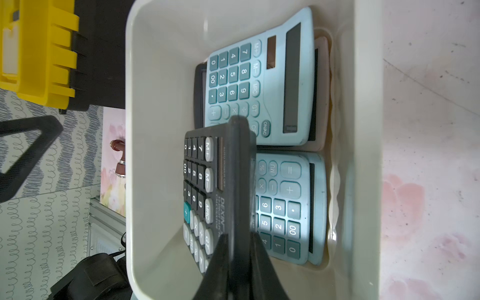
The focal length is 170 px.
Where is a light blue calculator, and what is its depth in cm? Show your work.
Location: (260, 74)
Opposite edges: (257, 144), (261, 33)
Apparent span = sqrt((261 - 257)**2 + (144 - 33)**2) = 111 px
True span ~ 11.7 cm
Distance = focal length * true span / apparent span = 170 * 11.7 / 111 = 17.9 cm
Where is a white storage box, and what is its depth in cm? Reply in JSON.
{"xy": [175, 31], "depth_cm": 19.7}
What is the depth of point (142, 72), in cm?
18.5
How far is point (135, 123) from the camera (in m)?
0.18
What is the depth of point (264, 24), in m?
0.18
